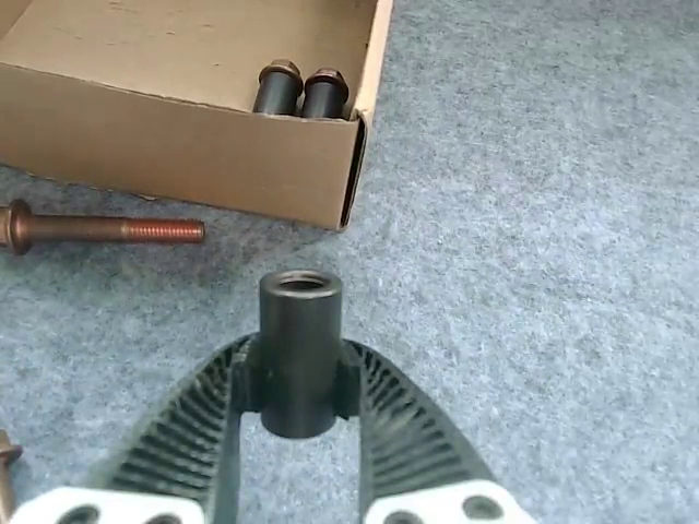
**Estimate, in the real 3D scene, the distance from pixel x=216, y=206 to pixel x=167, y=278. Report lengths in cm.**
3.5 cm

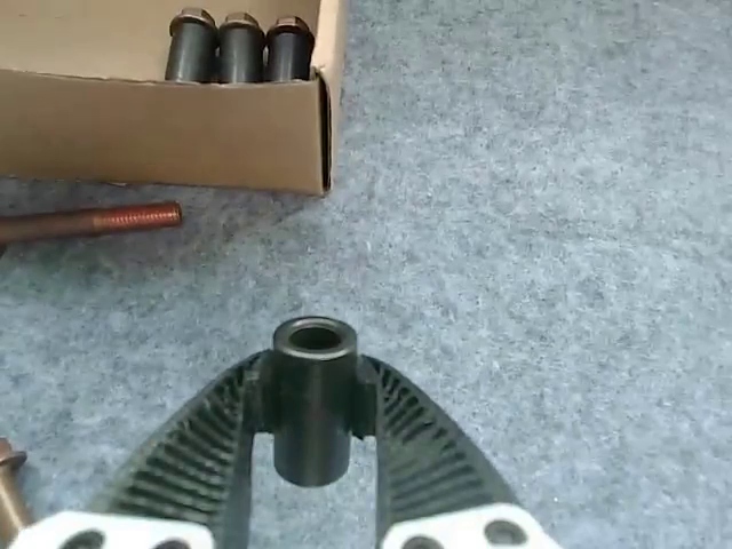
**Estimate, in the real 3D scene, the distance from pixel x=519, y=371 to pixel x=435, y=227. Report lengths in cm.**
6.0 cm

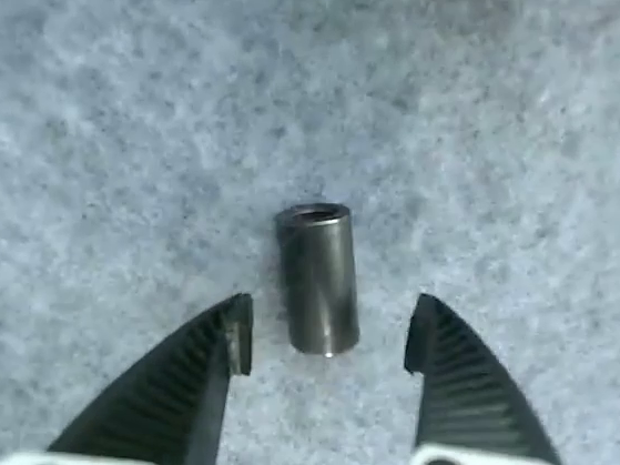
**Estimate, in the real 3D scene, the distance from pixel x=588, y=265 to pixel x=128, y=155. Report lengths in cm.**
12.3 cm

